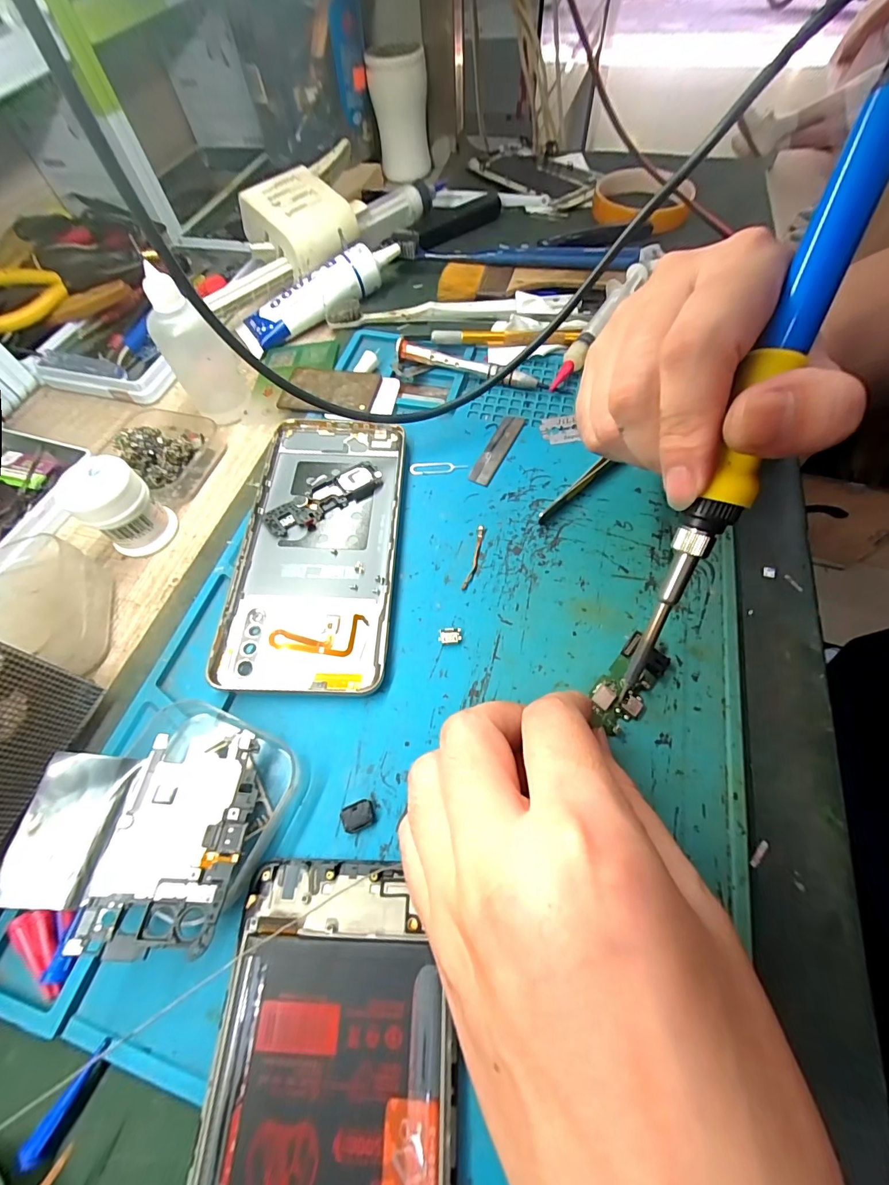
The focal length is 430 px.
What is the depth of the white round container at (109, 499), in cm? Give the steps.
Edge pixels: (72, 466), (165, 548)
Physical span across the line of sight: about 6.4 cm
Span in the image = sqrt((165 - 72)^2 + (548 - 466)^2) = 124 px
Depth = focal length * physical span / span in the image = 430 * 6.4 / 124 = 22.2 cm
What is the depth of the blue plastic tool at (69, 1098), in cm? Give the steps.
Edge pixels: (110, 1043), (17, 1170)
Physical span across the line of sight: about 4.8 cm
Span in the image = sqrt((110 - 17)^2 + (1170 - 1043)^2) = 157 px
Depth = focal length * physical span / span in the image = 430 * 4.8 / 157 = 13.1 cm
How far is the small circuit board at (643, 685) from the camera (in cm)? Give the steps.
Edge pixels: (661, 646), (602, 728)
Physical span across the line of sight: about 4.3 cm
Span in the image = sqrt((661 - 602)^2 + (728 - 646)^2) = 101 px
Depth = focal length * physical span / span in the image = 430 * 4.3 / 101 = 18.3 cm
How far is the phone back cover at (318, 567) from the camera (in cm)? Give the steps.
Edge pixels: (319, 420), (293, 693)
Physical span across the line of sight: about 14.1 cm
Span in the image = sqrt((319 - 293)^2 + (693 - 420)^2) = 274 px
Depth = focal length * physical span / span in the image = 430 * 14.1 / 274 = 22.1 cm
